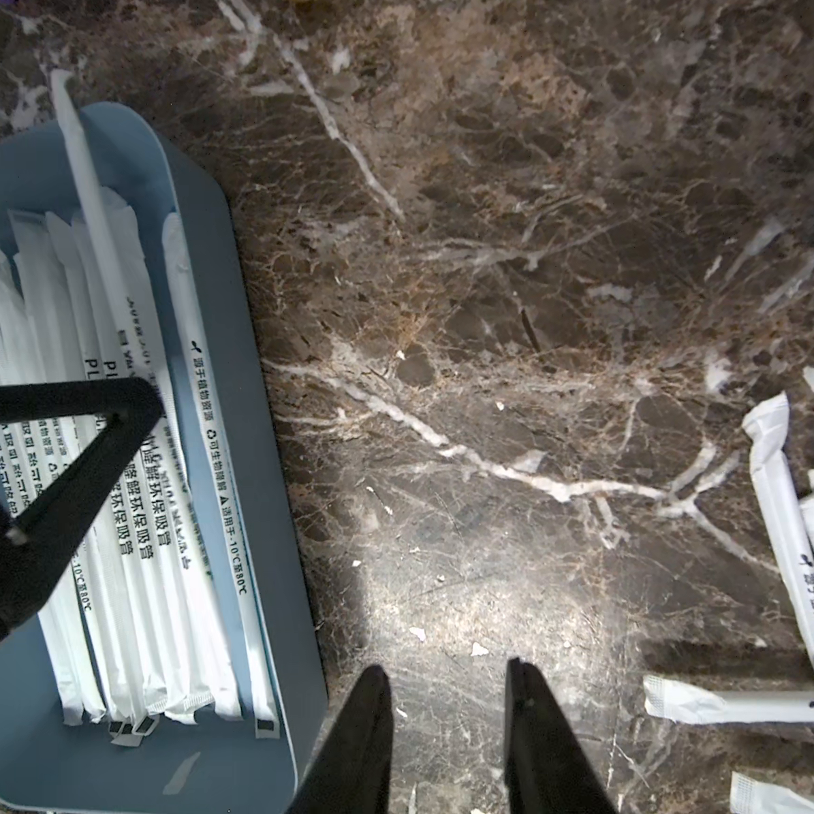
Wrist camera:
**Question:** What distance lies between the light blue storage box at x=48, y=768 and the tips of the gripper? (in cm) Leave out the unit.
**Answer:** 27.7

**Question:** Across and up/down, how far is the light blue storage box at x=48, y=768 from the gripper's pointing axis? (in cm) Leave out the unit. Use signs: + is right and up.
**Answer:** (-20.7, -17.0)

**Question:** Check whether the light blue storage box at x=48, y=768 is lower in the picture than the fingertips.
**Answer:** yes

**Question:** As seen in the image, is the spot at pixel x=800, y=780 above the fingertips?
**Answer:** no

